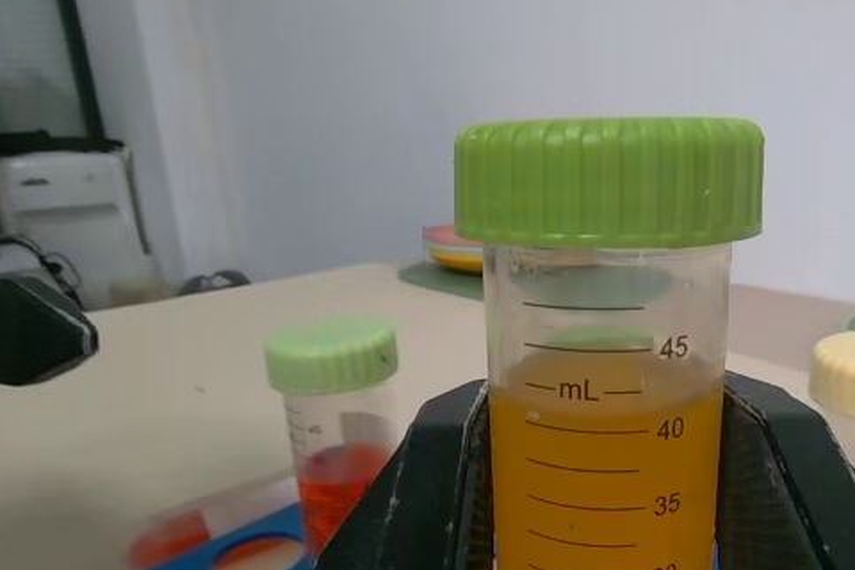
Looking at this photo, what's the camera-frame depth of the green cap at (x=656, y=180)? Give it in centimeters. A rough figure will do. The camera is 7 cm from the green cap at (x=656, y=180).
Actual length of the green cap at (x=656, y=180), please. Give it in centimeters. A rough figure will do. It measures roughly 3 cm.
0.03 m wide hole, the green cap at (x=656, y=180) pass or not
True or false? true
